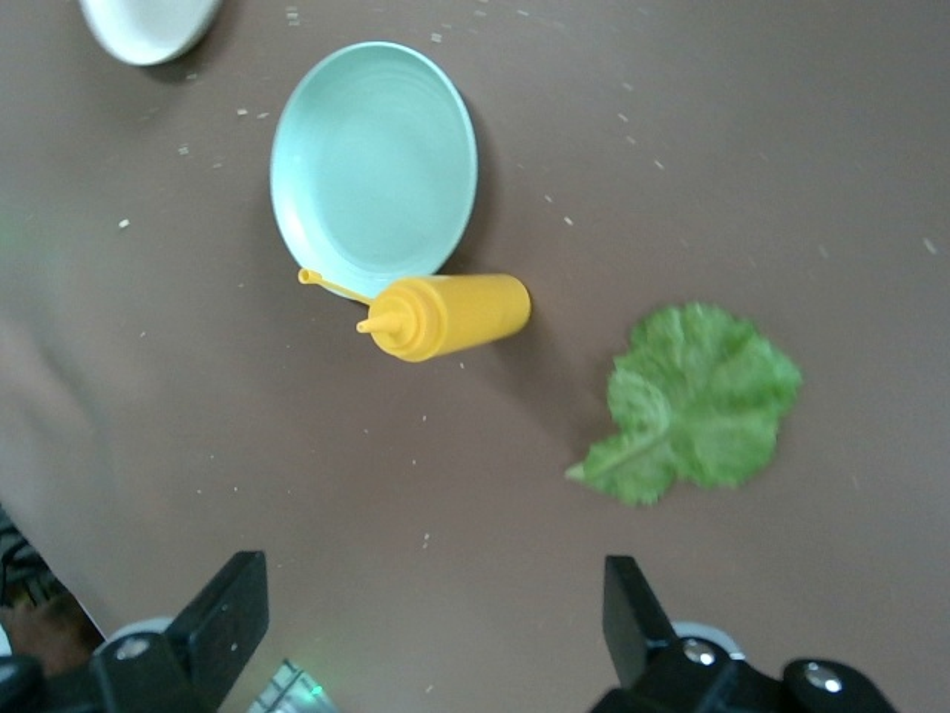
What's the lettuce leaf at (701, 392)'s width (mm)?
113 mm.
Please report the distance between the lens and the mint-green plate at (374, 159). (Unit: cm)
47.7 cm.
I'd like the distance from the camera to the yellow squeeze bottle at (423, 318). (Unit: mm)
304 mm.
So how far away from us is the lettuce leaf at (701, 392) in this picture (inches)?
15.1 in.
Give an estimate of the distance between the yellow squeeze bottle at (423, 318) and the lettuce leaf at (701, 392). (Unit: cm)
19.9 cm.
